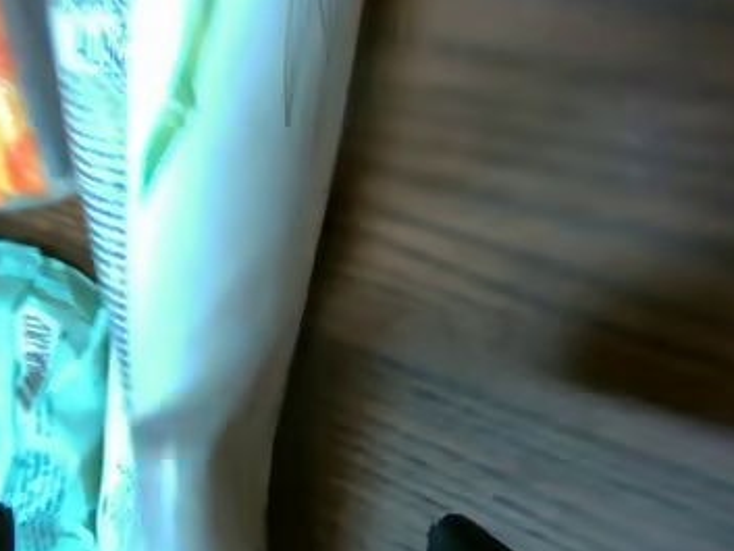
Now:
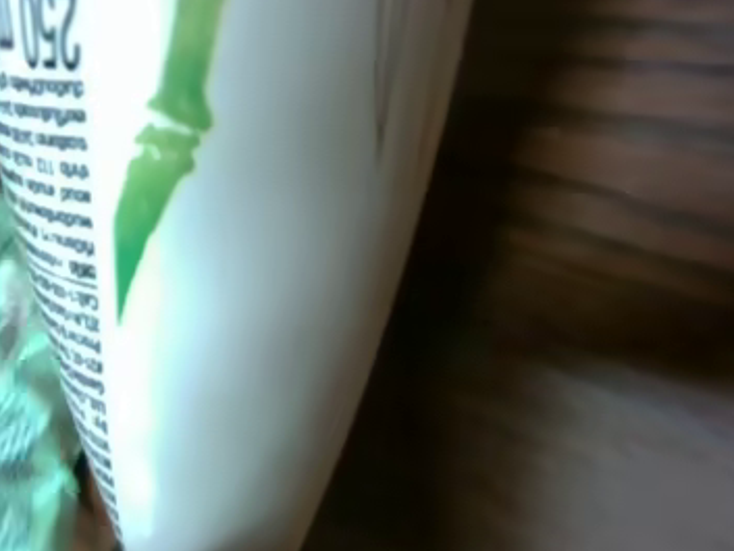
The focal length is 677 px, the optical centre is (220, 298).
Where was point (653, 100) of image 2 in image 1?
[653, 213]
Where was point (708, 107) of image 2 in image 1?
[696, 221]
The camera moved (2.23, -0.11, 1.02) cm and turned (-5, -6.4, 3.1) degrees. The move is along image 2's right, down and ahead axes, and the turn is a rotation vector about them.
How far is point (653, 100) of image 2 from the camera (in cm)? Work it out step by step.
Match in image 1: (653, 213)
Lens distortion: small
Corrected for the turn = (653, 213) rotated by (5, 6.4, -3.1) degrees = (770, 114)
Disparity in x = 770 - 653 = 117 px
Pixels from centre = 770 - 220 = 550 px
Depth = (focal length * move right - pixels from centre * move ahead) / disparity = (677 * 2.23 - 550 * 1.02) / 117 = (1509.71 - 561) / 117 = 948.71 / 117 = 8.1 cm
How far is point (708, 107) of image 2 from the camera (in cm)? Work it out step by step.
Match in image 1: (696, 221)
Lens distortion: small
Corrected for the turn = (696, 221) rotated by (5, 6.4, -3.1) degrees = (821, 119)
Disparity in x = 821 - 708 = 113 px
Pixels from centre = 821 - 220 = 601 px
Depth = (focal length * move right - pixels from centre * move ahead) / disparity = (677 * 2.23 - 601 * 1.02) / 113 = (1509.71 - 613.02) / 113 = 896.69 / 113 = 7.9 cm
